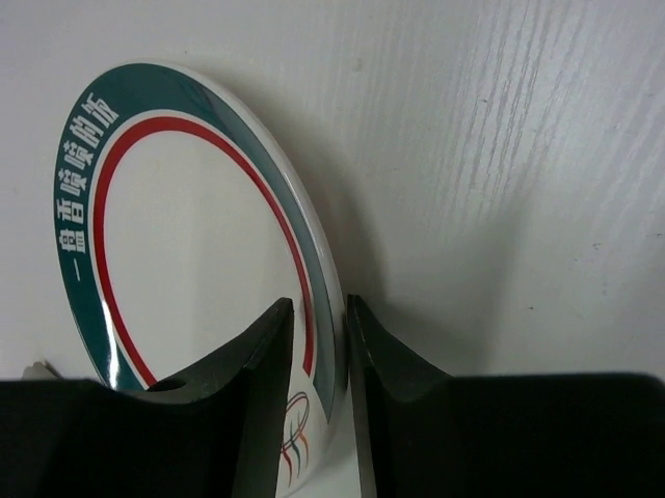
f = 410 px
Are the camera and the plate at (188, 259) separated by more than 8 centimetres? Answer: yes
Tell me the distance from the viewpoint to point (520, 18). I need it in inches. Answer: 4.2 inches
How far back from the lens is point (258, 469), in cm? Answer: 8.4 centimetres
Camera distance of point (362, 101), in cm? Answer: 13.7 centimetres
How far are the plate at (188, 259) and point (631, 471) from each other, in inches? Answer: 7.4 inches
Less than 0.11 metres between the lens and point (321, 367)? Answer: no
